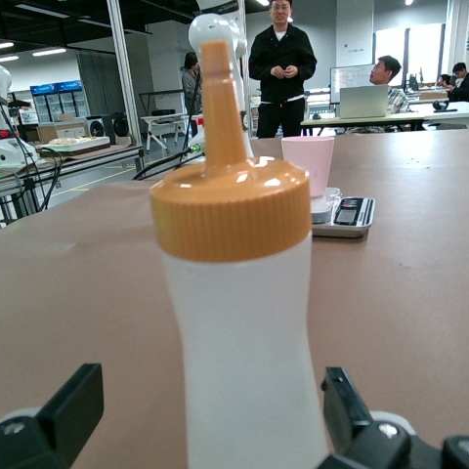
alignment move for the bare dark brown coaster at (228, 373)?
I don't see the bare dark brown coaster anywhere in the frame.
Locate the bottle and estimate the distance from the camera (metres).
(241, 333), 0.119 meters
